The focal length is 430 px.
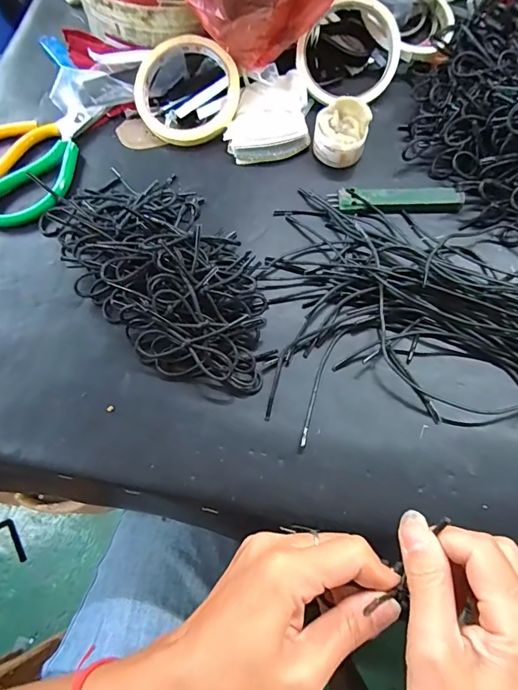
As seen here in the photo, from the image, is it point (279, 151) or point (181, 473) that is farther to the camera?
point (279, 151)

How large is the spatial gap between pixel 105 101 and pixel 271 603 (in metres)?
0.417

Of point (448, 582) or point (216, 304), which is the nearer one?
point (448, 582)

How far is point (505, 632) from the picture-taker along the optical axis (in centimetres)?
17.8

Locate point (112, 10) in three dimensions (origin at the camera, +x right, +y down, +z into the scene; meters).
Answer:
(-0.130, -0.298, 0.384)

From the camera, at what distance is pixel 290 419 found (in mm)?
298

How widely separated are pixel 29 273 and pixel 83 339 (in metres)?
0.079

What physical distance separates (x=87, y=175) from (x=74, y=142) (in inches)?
1.28

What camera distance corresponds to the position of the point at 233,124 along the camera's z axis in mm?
383

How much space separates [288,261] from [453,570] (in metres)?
0.232

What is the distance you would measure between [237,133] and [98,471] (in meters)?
0.299

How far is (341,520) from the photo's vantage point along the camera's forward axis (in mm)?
276

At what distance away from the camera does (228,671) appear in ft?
0.596

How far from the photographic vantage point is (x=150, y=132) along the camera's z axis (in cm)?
39.2

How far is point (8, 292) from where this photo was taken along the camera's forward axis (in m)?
0.339

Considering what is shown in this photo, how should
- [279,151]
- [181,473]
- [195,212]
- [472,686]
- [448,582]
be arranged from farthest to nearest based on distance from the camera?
[279,151] → [195,212] → [181,473] → [448,582] → [472,686]

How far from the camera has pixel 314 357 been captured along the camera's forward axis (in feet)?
1.044

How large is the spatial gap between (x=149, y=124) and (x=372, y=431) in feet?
1.073

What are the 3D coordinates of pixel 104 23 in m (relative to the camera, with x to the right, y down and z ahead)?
(-0.145, -0.301, 0.405)

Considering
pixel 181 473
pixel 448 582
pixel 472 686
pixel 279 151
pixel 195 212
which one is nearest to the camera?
pixel 472 686

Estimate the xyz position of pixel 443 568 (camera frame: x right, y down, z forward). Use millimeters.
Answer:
(88, 106, 205)

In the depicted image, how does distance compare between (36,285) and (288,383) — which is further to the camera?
(36,285)

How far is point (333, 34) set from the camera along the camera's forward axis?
412 millimetres
